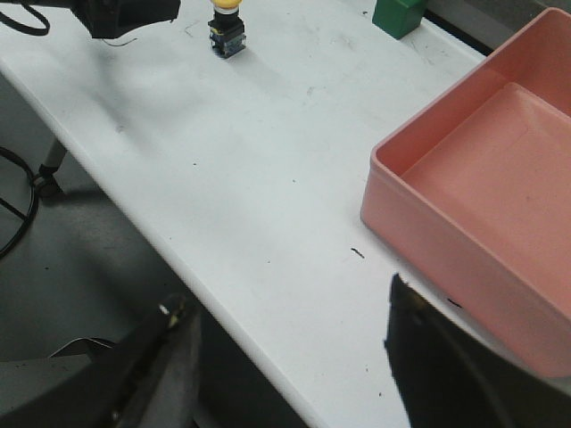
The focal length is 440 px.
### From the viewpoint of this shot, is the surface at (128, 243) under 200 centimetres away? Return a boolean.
true

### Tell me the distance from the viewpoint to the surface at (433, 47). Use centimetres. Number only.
58.2

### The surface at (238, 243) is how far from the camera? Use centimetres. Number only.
42.1

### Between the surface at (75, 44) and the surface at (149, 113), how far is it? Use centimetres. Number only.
14.7

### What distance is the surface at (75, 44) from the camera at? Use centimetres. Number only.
54.0

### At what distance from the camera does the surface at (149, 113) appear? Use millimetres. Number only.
494

